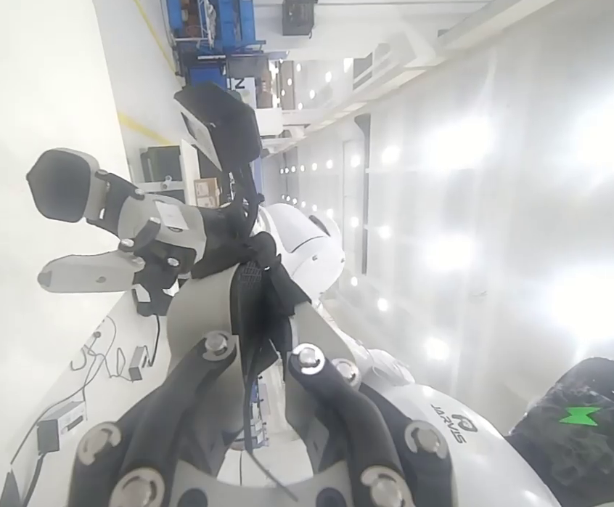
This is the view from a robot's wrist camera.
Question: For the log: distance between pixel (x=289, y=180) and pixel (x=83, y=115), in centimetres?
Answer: about 682.4 cm

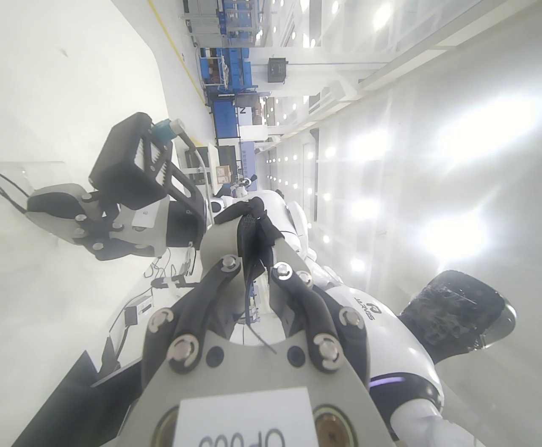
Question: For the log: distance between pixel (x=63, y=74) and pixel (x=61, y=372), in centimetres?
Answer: about 42.3 cm

